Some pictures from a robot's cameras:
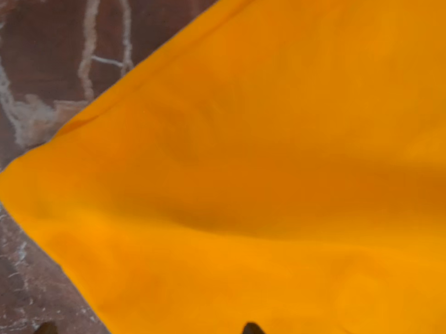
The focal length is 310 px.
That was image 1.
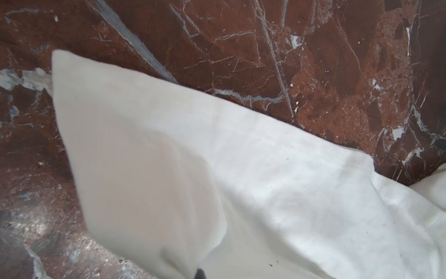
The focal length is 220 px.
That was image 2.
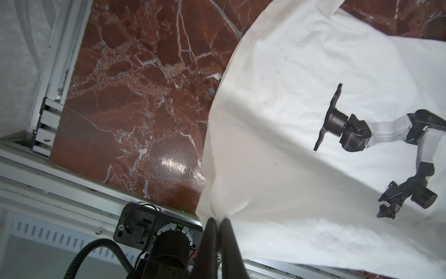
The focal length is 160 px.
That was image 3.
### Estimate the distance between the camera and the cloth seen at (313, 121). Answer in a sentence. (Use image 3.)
The camera is separated from the cloth seen at (313, 121) by 28.1 centimeters.

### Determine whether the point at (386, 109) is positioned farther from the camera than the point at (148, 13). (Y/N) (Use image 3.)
Y.

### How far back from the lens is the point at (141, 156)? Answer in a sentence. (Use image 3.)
The point at (141, 156) sits 26.4 centimeters from the camera.

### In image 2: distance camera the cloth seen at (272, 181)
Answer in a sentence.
From where the picture was taken, the cloth seen at (272, 181) is about 19.2 centimeters away.

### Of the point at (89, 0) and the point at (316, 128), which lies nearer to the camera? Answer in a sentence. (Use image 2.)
Of the point at (89, 0) and the point at (316, 128), the lower depth value goes to the point at (89, 0).

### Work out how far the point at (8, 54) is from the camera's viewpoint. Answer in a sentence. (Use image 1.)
Measured from the camera, the point at (8, 54) is 10.8 centimeters away.

